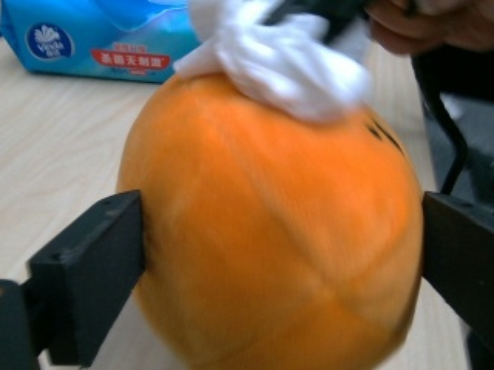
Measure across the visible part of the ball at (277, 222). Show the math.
Actual size ≈ 7.0 cm
Edge pixels: (145, 222), (422, 222)
Apparent size = 422 - 145 = 277 px
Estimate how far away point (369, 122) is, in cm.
9.7
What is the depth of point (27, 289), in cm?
6.0
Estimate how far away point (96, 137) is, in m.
0.236
